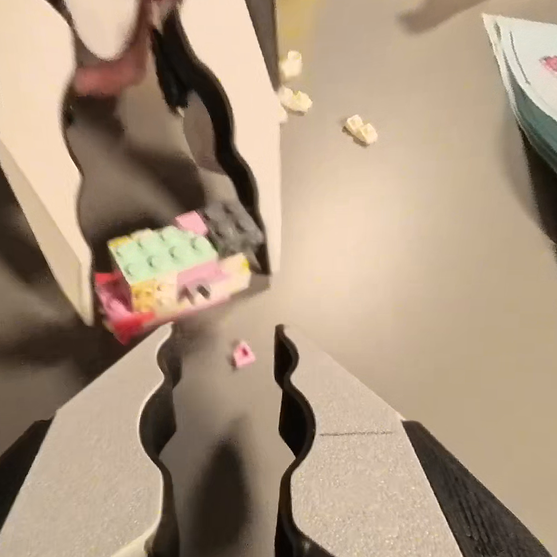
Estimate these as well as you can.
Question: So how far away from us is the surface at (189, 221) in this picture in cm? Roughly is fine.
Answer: About 17 cm

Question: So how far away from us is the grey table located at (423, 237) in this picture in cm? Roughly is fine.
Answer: About 23 cm

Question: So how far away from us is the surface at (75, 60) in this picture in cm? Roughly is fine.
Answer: About 15 cm

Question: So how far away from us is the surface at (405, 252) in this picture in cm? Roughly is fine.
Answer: About 22 cm

